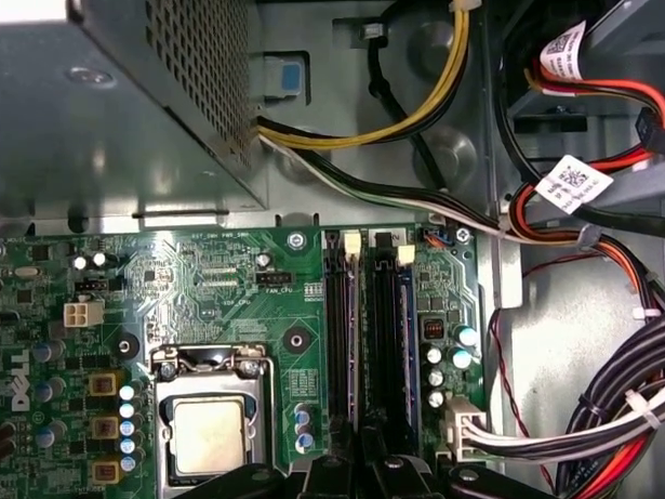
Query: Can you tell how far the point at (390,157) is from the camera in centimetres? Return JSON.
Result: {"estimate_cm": 20.2}
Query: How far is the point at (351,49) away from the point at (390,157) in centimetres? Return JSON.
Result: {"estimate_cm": 5.5}
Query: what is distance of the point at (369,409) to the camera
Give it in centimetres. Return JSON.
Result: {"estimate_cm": 17.7}
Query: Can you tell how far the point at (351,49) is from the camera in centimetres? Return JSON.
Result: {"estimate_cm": 20.5}
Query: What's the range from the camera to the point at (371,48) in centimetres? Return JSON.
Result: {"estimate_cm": 20.3}
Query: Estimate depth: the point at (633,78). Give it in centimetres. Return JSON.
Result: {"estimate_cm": 15.8}
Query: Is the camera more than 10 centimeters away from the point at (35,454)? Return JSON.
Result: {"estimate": true}
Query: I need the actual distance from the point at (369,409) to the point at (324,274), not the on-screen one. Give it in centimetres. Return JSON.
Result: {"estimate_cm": 5.9}
